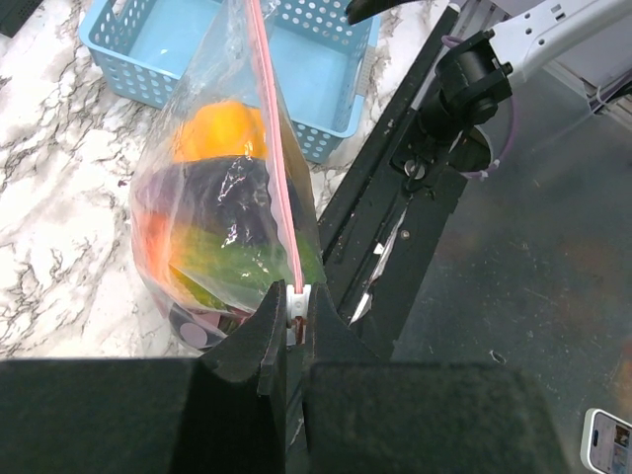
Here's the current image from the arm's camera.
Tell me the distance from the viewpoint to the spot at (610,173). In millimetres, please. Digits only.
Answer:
660
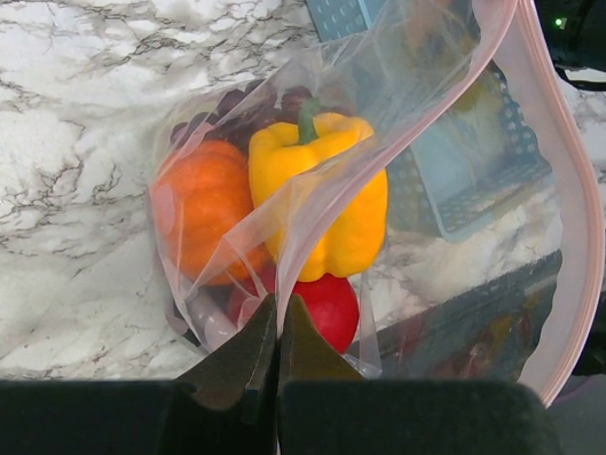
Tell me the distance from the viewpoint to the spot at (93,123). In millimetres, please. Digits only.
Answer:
349
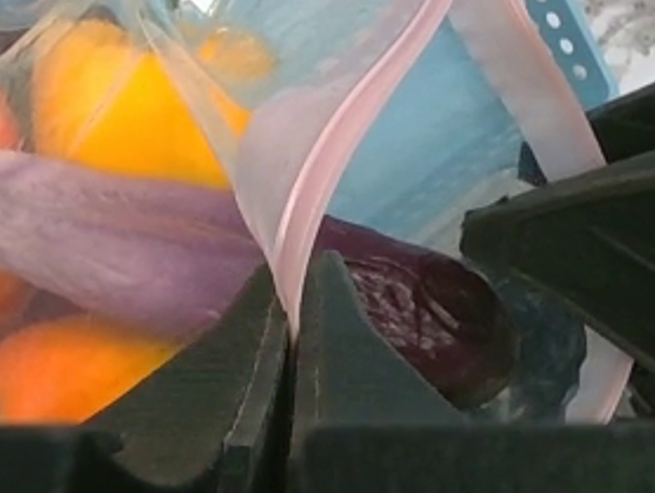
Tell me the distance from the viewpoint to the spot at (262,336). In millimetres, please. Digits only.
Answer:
105
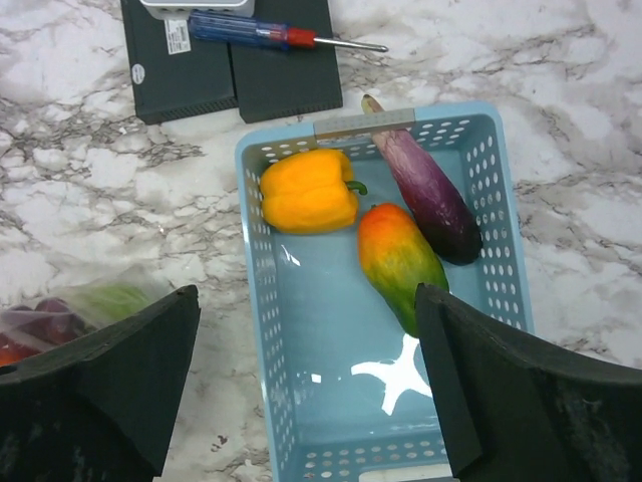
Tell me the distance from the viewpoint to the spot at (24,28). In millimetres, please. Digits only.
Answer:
417
